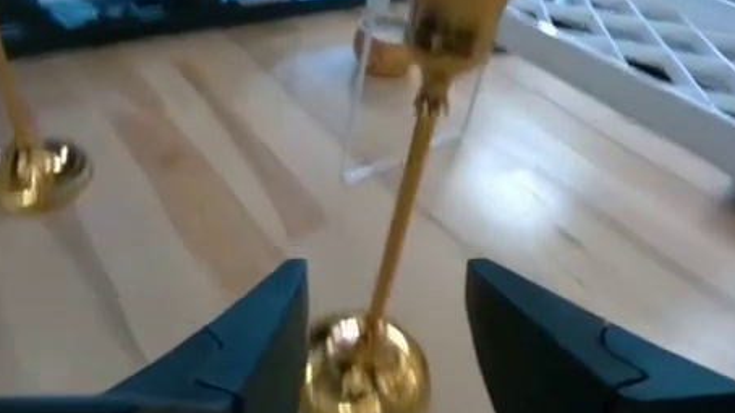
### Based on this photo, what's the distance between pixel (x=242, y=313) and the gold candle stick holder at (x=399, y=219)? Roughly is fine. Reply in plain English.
Estimated: 11 cm.

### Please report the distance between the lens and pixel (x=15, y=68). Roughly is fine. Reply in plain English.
Looks like 41 cm.

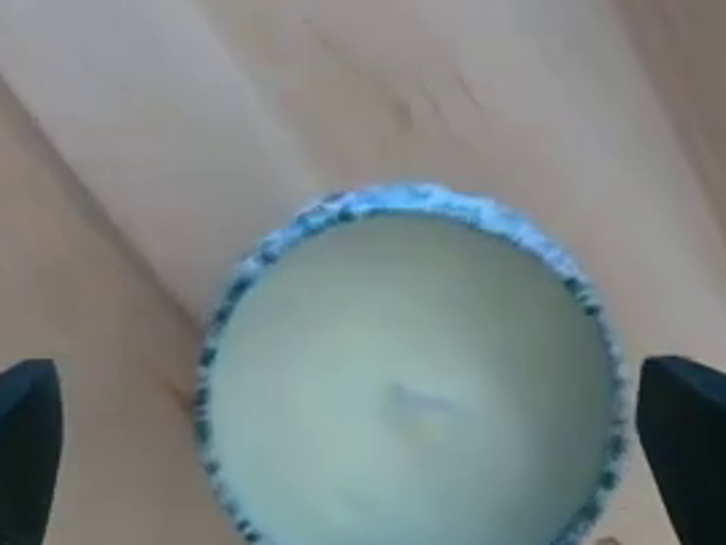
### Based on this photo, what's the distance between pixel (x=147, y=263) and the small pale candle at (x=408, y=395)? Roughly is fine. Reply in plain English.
Estimated: 6 cm.

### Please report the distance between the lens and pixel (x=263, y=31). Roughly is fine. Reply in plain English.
Looks like 15 cm.

